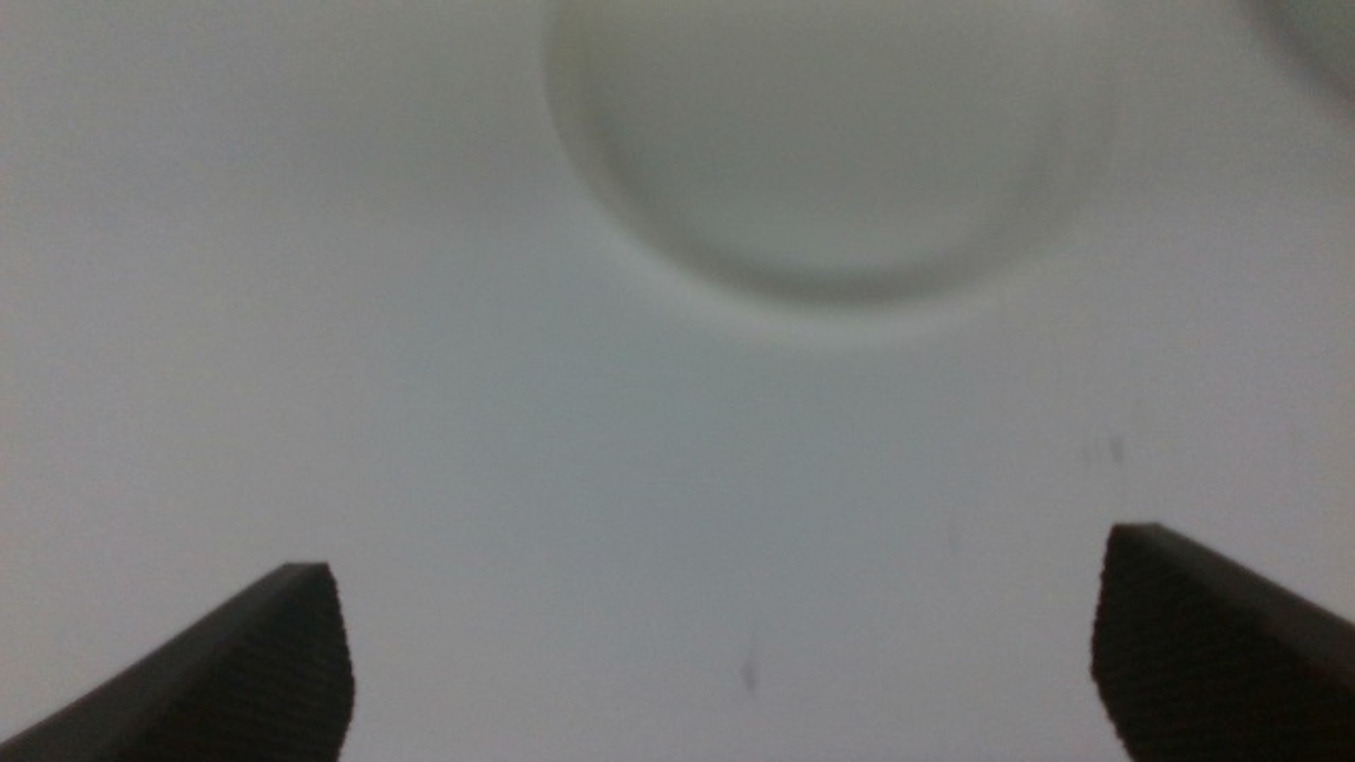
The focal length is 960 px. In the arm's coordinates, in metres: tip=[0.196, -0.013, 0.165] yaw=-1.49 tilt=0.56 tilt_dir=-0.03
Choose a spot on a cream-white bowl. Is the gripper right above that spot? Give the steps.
Cream-white bowl: at (824, 138)
Where the gripper would land: (666, 582)
Gap right in the picture: about 0.055 m
Gap up in the picture: about 0.135 m
Picture right, in the arm's axes = (cos(yaw), sin(yaw)) = (cos(-1.49), sin(-1.49)) = (0.081, -0.997)
Picture up, in the arm's axes = (-sin(yaw), cos(yaw)) = (0.997, 0.081)
Move = gap right * picture right + gap up * picture up = 0.055 * (0.081, -0.997) + 0.135 * (0.997, 0.081) = (0.139, -0.044) m
Target = tip + move = (0.196, -0.013) + (0.139, -0.044) = (0.335, -0.057) m
Length of the move = sqrt(0.139^2 + (-0.044)^2) = 0.146 m
Lined up (within 0.02 m)? 0.146 >= 0.02, so no
